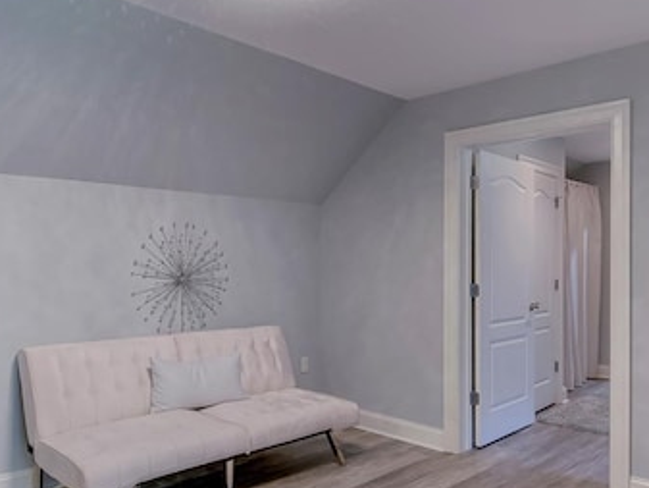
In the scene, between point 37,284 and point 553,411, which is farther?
point 553,411

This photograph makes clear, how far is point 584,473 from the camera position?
3518mm

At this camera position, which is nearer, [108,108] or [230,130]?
[108,108]

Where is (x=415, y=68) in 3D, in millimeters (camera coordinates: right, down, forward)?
(524, -1036, 3421)

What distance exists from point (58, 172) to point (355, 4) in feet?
5.95

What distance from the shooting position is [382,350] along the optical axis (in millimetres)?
4265

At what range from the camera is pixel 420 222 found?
13.2 ft

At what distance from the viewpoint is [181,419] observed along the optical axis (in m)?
3.09

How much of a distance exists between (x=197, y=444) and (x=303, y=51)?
6.93 feet

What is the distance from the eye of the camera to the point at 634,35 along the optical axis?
2990mm

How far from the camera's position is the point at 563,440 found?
13.6 feet

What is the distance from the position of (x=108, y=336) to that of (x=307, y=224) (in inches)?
71.2

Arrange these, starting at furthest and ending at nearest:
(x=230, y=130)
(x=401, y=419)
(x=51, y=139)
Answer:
(x=401, y=419) → (x=230, y=130) → (x=51, y=139)

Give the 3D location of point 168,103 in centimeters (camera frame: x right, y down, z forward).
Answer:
(-86, -77, 309)

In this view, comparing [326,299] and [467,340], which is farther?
[326,299]

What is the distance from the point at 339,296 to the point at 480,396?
1.24 metres

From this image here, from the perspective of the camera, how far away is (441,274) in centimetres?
390

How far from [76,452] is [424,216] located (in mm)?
2562

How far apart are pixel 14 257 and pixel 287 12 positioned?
6.18 feet

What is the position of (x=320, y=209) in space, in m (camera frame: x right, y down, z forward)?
(-0.04, -0.28, 4.65)

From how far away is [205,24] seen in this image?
2.71 m

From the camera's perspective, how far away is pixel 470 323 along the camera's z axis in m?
3.93

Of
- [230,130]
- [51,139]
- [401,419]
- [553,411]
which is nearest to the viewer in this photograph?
[51,139]
